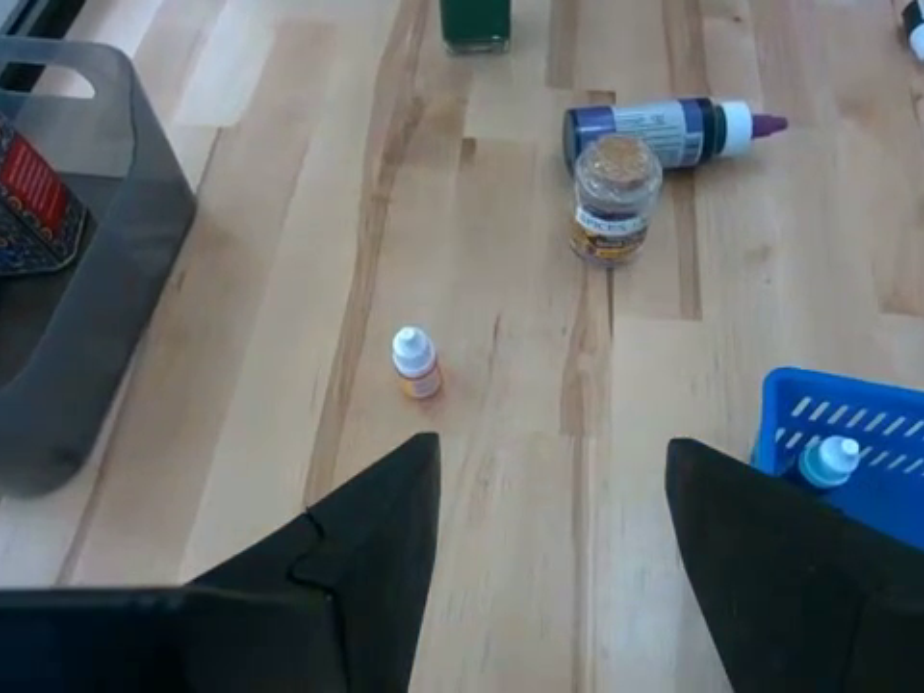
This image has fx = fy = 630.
The dark bottle seen at (x=478, y=35) is not as close as the spice jar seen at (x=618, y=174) to which side edge of the photo, left or right?
right
If you cut out the small white bottle seen at (x=824, y=468) and the dark bottle seen at (x=478, y=35) and pasted them in a row keeping their left-to-right order, which would be leftmost, the dark bottle seen at (x=478, y=35) or the small white bottle seen at (x=824, y=468)?
the dark bottle
If the spice jar were nudged slightly to the left in the image, would the gap between it and the small white bottle seen at (x=824, y=468) in the photo shrink?
no
